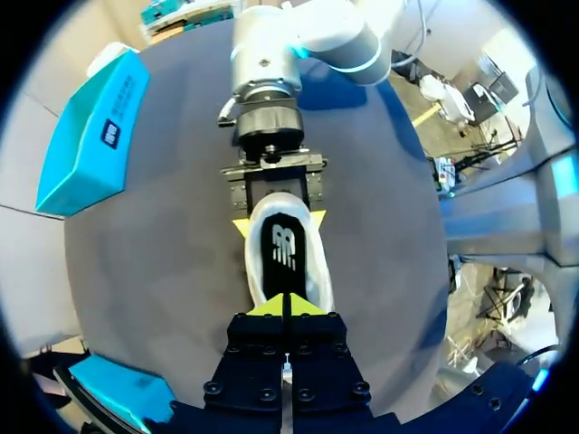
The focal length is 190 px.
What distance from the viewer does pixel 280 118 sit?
0.15 m

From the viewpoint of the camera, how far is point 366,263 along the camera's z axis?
28.8cm

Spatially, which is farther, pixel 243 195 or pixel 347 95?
pixel 347 95

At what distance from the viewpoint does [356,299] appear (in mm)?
280

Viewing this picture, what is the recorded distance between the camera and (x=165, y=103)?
0.31 m

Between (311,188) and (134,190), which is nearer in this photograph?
(311,188)

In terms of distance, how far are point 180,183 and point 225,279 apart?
18.2 centimetres

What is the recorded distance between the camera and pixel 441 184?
0.77 m

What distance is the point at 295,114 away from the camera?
0.16 metres

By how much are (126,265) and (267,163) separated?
1.087 feet

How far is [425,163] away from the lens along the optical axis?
32.0 cm

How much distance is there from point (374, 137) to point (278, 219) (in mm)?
252

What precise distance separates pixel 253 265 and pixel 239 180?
0.355 ft

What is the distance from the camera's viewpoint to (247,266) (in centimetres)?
19.6

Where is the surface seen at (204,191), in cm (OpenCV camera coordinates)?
(-13.8, -5.0, 29.1)

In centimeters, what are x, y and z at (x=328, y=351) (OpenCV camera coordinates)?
(1.7, 5.4, 6.5)

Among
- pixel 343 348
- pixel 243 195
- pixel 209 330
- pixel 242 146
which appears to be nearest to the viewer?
pixel 343 348

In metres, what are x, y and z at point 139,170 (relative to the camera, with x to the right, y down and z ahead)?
(-0.298, -0.102, 0.289)

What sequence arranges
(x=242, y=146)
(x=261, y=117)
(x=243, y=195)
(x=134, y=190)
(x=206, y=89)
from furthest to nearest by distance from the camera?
(x=206, y=89)
(x=134, y=190)
(x=243, y=195)
(x=242, y=146)
(x=261, y=117)

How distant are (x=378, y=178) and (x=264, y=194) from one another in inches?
7.92

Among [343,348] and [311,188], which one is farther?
[311,188]

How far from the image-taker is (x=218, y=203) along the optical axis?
11.40 inches
